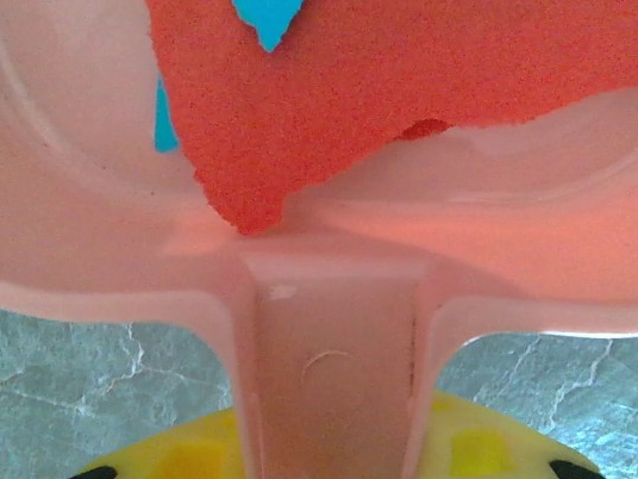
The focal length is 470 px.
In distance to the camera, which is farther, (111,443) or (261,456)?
(111,443)

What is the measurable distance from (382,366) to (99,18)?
72 mm

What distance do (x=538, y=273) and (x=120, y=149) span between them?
7.2 centimetres

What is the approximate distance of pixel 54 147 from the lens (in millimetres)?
82

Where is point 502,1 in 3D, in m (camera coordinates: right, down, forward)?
(0.026, -0.034, 0.066)

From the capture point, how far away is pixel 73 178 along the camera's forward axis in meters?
0.08

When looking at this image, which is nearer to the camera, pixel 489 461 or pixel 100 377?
pixel 489 461

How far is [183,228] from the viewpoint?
78 mm

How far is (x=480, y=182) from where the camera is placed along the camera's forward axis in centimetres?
8.2

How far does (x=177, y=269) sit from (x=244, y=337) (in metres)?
0.01

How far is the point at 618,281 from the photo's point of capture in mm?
63

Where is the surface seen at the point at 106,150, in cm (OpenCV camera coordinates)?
(-3.8, -1.6, 8.3)

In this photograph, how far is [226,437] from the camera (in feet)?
0.23

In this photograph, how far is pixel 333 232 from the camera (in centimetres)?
7.4

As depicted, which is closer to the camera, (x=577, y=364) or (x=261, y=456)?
(x=261, y=456)

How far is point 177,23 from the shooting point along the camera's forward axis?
69 mm

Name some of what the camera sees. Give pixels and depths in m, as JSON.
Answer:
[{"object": "pale pink plastic dustpan", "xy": [511, 271], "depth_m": 0.066}]

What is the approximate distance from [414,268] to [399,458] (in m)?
0.03
